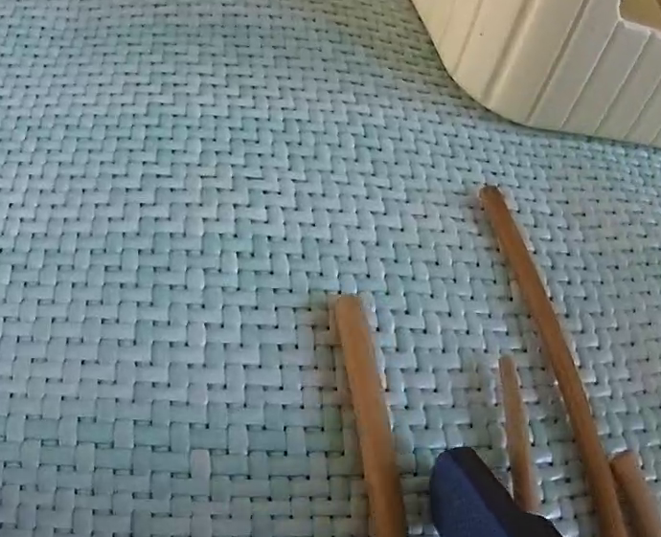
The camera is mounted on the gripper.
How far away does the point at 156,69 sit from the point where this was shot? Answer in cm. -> 16.7 centimetres
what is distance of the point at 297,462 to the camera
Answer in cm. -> 11.3 centimetres
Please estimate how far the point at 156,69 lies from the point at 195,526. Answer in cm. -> 13.1 centimetres
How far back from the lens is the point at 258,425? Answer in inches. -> 4.5 inches
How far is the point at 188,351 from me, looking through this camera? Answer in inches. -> 4.7 inches
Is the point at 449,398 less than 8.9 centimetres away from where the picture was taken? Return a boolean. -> false
